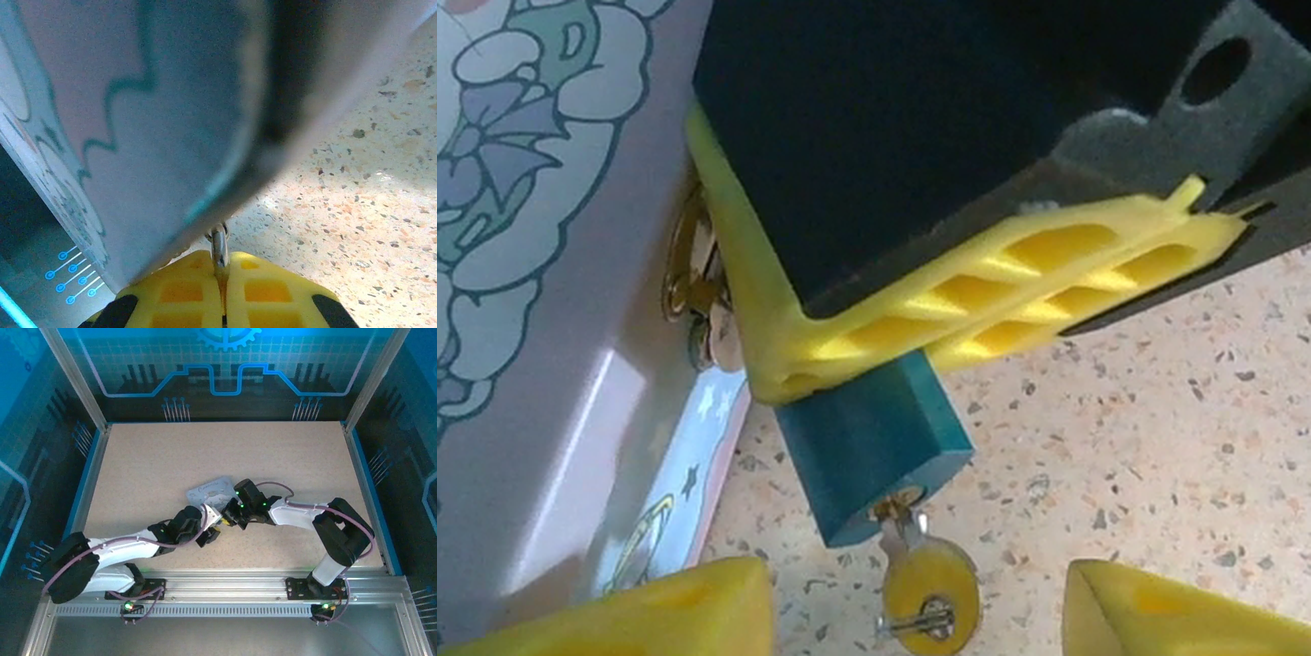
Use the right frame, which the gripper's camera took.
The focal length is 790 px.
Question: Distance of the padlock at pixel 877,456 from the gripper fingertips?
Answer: About 0.7 in straight-line.

